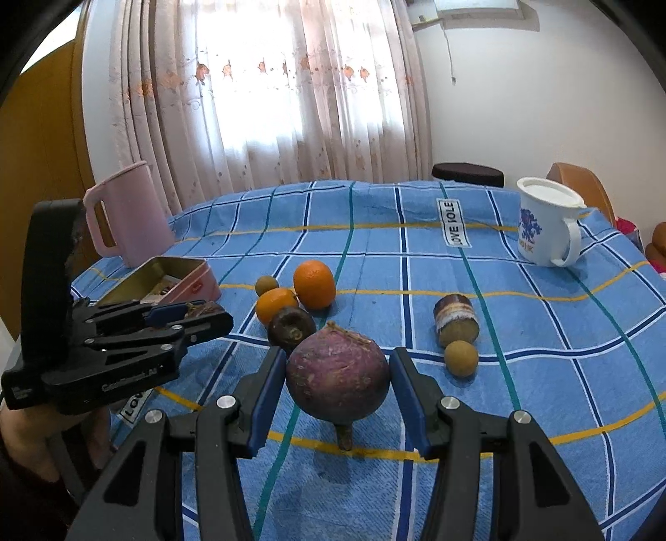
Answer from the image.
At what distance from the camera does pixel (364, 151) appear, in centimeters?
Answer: ~159.9cm
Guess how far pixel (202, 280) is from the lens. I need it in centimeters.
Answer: ~26.0cm
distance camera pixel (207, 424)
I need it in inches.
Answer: ~2.5in
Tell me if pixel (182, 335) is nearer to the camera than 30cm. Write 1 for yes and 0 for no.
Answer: 1
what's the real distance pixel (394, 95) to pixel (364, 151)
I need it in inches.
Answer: ~25.9in
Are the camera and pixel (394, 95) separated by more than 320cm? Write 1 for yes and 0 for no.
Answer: 0
